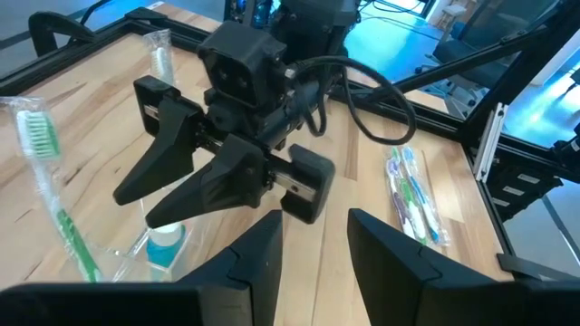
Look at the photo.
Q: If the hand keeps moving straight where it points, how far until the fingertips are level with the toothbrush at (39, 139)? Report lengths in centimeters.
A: about 6.9 cm
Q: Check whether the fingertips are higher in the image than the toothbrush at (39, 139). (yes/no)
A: no
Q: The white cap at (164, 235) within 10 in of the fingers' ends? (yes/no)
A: yes
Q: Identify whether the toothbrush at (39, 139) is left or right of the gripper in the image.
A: left
